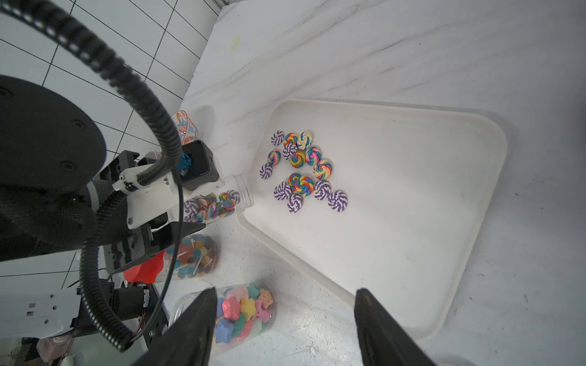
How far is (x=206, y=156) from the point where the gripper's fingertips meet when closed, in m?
0.12

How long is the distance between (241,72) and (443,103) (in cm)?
41.2

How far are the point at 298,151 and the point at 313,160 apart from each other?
33mm

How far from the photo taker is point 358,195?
0.26m

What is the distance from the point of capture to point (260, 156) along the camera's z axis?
1.241 ft

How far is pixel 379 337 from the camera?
0.07 metres

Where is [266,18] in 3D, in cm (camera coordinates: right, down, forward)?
(-4.2, -35.6, 47.5)

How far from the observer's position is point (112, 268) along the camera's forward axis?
0.619 ft

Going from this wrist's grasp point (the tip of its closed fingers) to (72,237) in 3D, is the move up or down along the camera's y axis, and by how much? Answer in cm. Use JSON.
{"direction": "up", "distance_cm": 1.8}

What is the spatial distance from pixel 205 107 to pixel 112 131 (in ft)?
0.93

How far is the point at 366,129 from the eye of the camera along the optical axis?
10.72 inches

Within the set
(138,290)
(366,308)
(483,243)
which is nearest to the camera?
(366,308)

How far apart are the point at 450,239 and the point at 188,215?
0.29m

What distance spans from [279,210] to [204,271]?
7.02 inches

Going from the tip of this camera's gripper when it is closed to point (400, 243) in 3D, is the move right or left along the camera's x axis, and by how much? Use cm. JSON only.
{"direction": "right", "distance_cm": 12.5}

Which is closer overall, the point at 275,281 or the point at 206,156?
the point at 206,156

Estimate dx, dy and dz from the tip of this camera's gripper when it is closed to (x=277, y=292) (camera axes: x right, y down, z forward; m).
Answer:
(-0.011, 0.098, 0.202)

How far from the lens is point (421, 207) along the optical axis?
218 mm

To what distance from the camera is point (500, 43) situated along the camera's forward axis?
21.3cm

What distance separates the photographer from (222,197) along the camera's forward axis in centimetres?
28.2

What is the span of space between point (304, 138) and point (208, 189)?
0.18 meters

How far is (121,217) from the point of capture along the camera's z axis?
0.574 ft

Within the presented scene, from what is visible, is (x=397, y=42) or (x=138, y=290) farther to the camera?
(x=138, y=290)

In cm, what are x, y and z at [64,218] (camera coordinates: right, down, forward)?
(-13.8, 2.1, 12.8)

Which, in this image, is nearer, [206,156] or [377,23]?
[206,156]

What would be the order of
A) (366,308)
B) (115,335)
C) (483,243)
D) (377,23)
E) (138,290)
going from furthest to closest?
(138,290) > (377,23) > (483,243) > (115,335) > (366,308)

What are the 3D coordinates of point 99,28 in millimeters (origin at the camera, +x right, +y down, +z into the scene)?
(-450, -350, 496)
